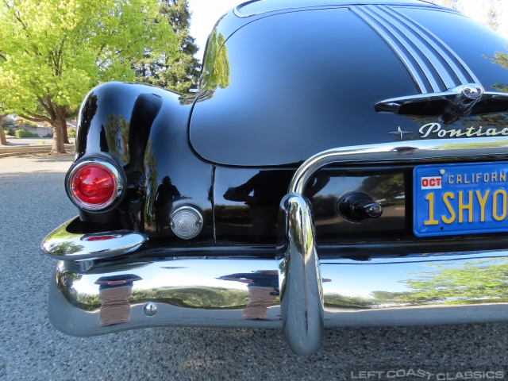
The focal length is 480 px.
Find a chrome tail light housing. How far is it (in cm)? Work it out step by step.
Location: (94, 184)
Opposite edges: (65, 186), (125, 182)
Size in the image = sqrt((125 - 65)^2 + (186 - 182)^2) = 60 px
Actual size ≈ 13.0 cm
Distance = focal length * actual size / size in the image = 480 * 13.0 / 60 = 104.0 cm
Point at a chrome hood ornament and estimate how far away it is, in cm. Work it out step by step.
Location: (448, 102)
Opposite edges: (375, 105), (506, 99)
Size in the image = sqrt((506 - 375)^2 + (105 - 99)^2) = 131 px
Actual size ≈ 28.5 cm
Distance = focal length * actual size / size in the image = 480 * 28.5 / 131 = 104.4 cm
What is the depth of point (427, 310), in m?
0.968
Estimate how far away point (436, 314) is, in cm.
97.4
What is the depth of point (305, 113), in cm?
110.4
